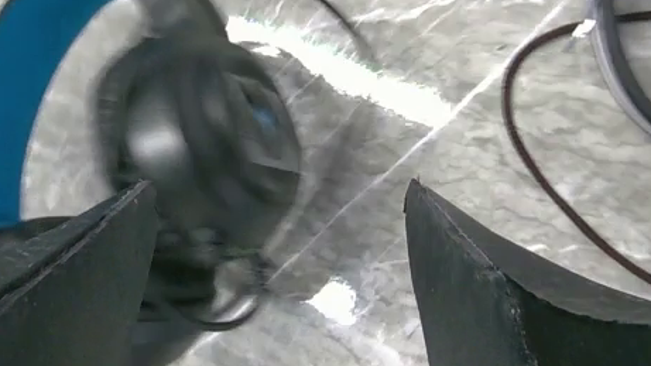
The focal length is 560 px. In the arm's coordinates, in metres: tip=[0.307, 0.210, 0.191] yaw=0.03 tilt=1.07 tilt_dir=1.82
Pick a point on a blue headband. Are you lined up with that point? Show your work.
Blue headband: at (40, 21)
Spot straight below the gripper: (410, 204)
Gap right in the picture ~ -0.178 m
Gap up in the picture ~ 0.097 m
Picture right, in the arm's axes = (cos(yaw), sin(yaw)) = (cos(0.03), sin(0.03)) = (1.000, 0.030)
Picture up, in the arm's axes = (-sin(yaw), cos(yaw)) = (-0.030, 1.000)
Move = gap right * picture right + gap up * picture up = -0.178 * (1.000, 0.030) + 0.097 * (-0.030, 1.000) = (-0.181, 0.092) m
Target = tip + move = (0.307, 0.210) + (-0.181, 0.092) = (0.126, 0.302) m
Distance to move = sqrt((-0.181)**2 + 0.092**2) = 0.203 m
Lined up (within 0.02 m)? 0.203 >= 0.02, so no
